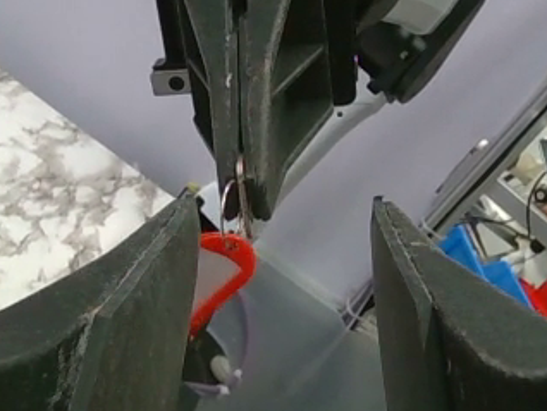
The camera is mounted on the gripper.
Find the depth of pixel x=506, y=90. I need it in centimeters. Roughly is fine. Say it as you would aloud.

Eighty-six centimetres

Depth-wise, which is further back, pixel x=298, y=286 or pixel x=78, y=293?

Pixel x=298, y=286

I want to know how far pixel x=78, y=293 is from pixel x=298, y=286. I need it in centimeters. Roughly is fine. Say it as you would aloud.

Eighty-nine centimetres

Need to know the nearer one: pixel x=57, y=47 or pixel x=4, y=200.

Pixel x=4, y=200

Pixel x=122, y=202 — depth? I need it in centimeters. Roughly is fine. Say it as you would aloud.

Eighty-six centimetres

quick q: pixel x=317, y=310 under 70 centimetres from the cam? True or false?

False

